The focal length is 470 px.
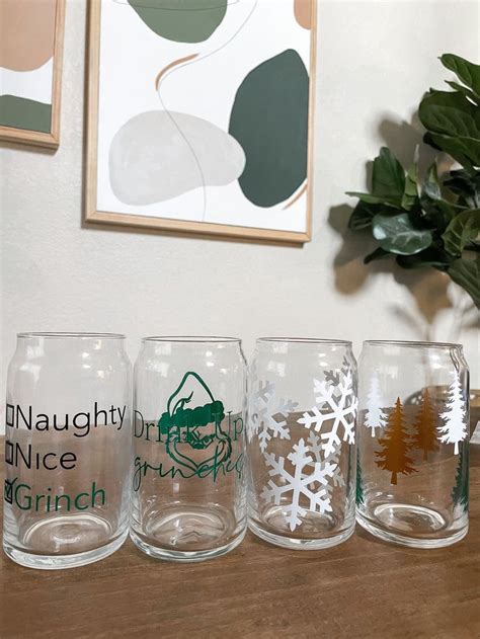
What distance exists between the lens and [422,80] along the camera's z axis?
1.33 metres

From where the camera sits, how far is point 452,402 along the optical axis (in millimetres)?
434

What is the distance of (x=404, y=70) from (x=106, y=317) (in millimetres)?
1044

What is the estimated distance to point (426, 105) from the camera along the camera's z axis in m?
1.12

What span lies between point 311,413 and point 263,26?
1.02 m

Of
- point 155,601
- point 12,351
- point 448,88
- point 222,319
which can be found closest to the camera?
point 155,601

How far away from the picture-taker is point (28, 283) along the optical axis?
3.08 feet

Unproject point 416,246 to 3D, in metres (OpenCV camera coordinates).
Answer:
(0.42, -0.18, 1.14)

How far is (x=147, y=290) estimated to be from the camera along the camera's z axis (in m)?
1.03

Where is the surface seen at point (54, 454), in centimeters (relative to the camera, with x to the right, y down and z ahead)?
(-15, 11, 38)

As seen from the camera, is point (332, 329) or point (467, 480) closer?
point (467, 480)

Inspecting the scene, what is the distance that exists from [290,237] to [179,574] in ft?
2.84

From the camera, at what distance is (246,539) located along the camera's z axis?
17.2 inches

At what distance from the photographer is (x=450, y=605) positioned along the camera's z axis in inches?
13.5

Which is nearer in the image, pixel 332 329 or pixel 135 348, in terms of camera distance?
pixel 135 348

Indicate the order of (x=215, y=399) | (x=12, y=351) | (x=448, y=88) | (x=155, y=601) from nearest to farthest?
(x=155, y=601)
(x=215, y=399)
(x=12, y=351)
(x=448, y=88)

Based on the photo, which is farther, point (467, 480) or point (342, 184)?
point (342, 184)

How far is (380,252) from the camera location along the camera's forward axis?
121cm

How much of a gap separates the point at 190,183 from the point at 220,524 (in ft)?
2.57

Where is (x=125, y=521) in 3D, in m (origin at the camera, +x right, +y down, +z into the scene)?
(-0.10, 0.17, 0.41)

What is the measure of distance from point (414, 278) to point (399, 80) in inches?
21.4

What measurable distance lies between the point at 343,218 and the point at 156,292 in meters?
0.52

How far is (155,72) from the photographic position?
1.00 m
